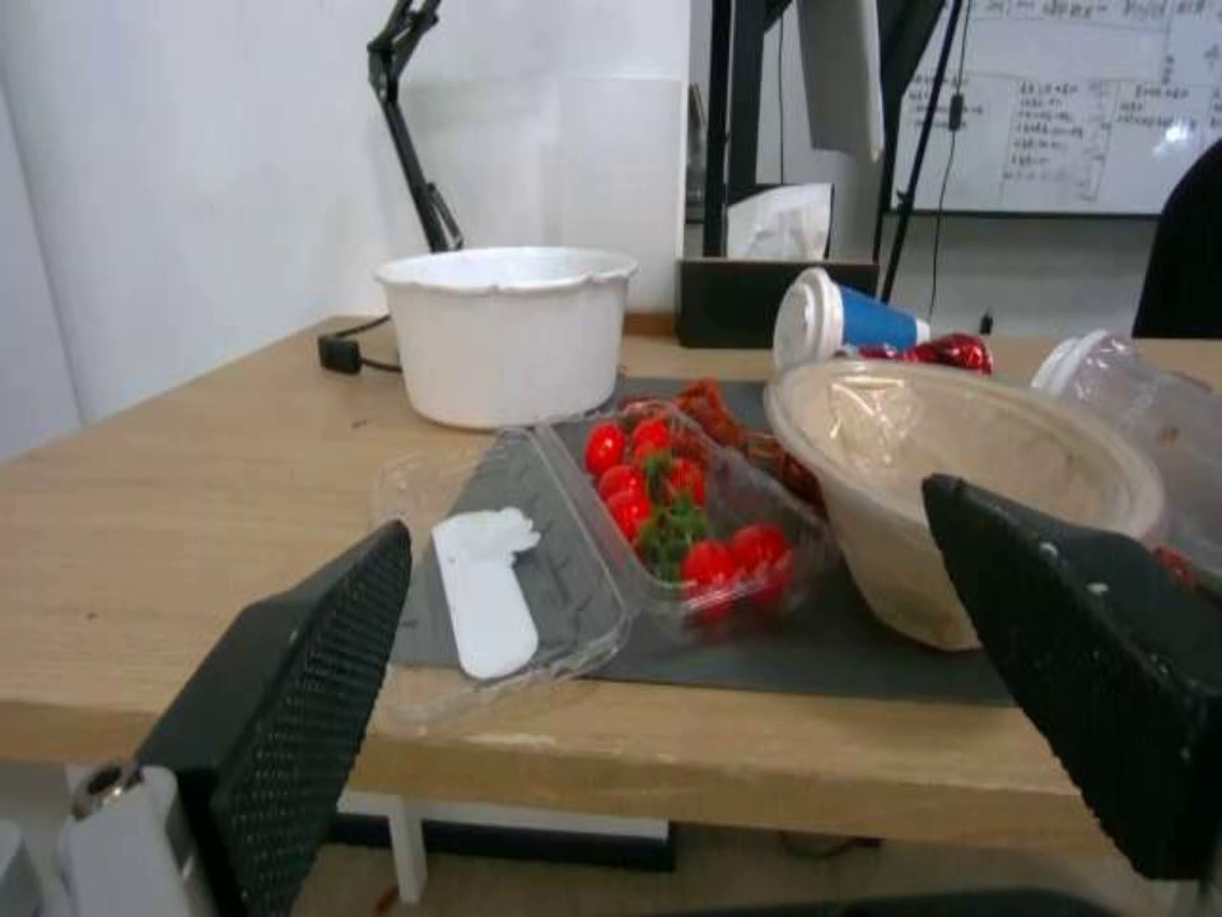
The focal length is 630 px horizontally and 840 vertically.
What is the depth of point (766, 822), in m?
0.230
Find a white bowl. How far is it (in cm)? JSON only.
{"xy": [507, 333], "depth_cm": 46.8}
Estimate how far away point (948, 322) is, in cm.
287.6
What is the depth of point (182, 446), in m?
0.479
